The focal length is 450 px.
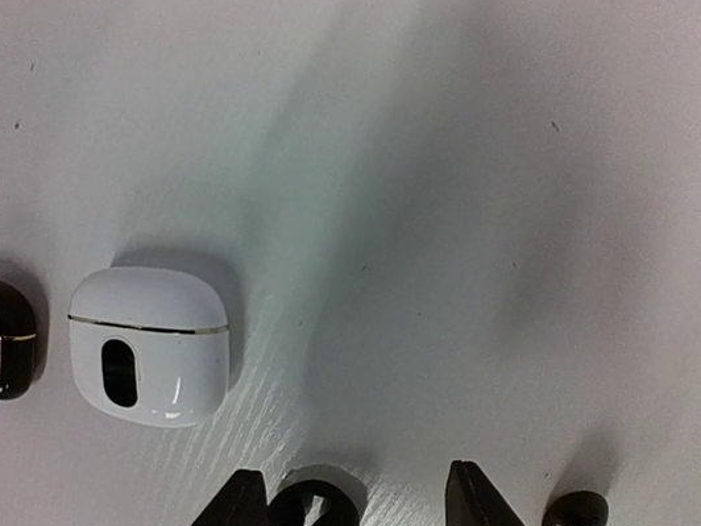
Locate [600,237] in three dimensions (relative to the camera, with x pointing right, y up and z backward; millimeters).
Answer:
(67, 7, -109)

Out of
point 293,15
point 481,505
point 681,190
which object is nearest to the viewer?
point 481,505

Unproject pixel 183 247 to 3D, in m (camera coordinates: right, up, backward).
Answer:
(-0.050, 0.005, -0.131)

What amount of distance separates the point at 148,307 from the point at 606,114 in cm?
13.6

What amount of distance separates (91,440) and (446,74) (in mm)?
170

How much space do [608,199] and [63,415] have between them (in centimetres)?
19.5

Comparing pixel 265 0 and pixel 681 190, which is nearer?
pixel 681 190

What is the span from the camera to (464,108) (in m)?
0.116

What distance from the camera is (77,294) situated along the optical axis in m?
0.116

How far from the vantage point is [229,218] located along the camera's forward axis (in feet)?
0.420

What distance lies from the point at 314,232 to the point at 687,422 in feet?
0.405

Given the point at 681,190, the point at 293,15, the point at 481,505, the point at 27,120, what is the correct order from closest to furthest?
1. the point at 481,505
2. the point at 681,190
3. the point at 293,15
4. the point at 27,120

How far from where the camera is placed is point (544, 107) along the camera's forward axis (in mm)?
112

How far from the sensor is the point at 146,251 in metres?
0.134

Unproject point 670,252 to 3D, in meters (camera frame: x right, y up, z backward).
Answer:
(0.089, 0.003, -0.104)

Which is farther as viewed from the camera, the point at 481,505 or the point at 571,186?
the point at 571,186

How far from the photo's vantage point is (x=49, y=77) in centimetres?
14.6

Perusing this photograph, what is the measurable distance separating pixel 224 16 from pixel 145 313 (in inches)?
3.81

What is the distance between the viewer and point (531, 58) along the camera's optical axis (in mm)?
112

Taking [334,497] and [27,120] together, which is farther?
[27,120]

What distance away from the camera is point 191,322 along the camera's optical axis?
111 millimetres

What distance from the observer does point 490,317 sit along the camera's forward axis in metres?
0.114

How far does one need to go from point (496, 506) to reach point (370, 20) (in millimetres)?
128
